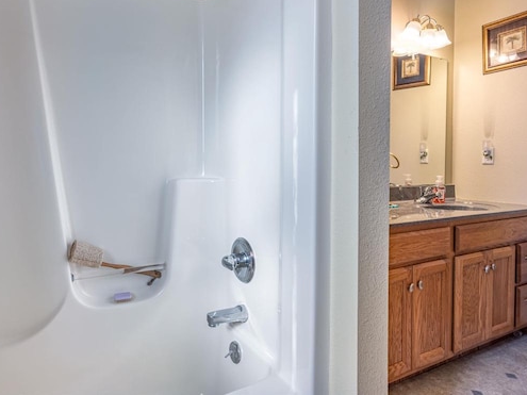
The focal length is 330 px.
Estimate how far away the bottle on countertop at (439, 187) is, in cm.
219.3
